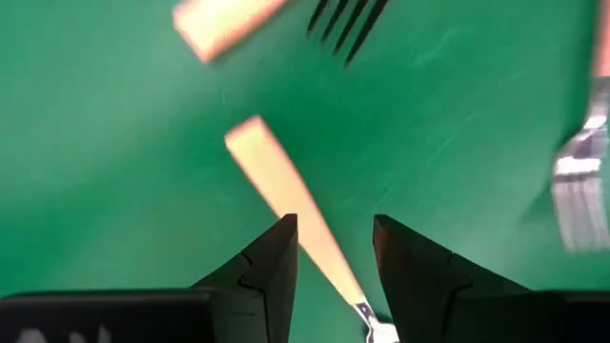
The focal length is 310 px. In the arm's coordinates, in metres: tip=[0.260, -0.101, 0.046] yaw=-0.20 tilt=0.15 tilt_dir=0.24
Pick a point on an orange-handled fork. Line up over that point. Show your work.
Orange-handled fork: at (287, 204)
Going straight down, the gripper lands at: (314, 183)
Offset right in the picture ≈ -0.015 m
Offset up in the picture ≈ -0.010 m
Picture right, in the arm's axes = (cos(yaw), sin(yaw)) = (cos(-0.20), sin(-0.20)) = (0.980, -0.199)
Picture up, in the arm's axes = (-sin(yaw), cos(yaw)) = (0.199, 0.980)
Move = offset right · picture right + offset up · picture up = -0.015 · (0.980, -0.199) + (-0.010) · (0.199, 0.980) = (-0.017, -0.007) m
New position = tip + move = (0.260, -0.101) + (-0.017, -0.007) = (0.243, -0.108) m
Length of the move = √((-0.017)² + (-0.007)²) = 0.018 m
Lined up before the move (within 0.02 m)? 0.018 < 0.02, so yes
